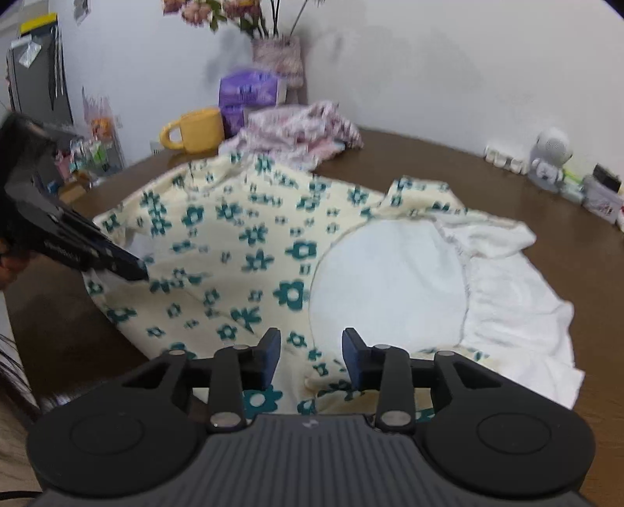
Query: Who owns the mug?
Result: Can't tell from the photo.
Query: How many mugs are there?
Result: There is one mug.
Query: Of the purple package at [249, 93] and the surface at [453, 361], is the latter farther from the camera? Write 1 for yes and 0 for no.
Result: 0
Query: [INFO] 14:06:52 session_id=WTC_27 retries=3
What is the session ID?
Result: The session ID is WTC_27.
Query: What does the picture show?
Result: A black gripper faces a flower-patterned cloth spread on a brown table, with a yellow mug, a purple package and a vase of flowers behind it.
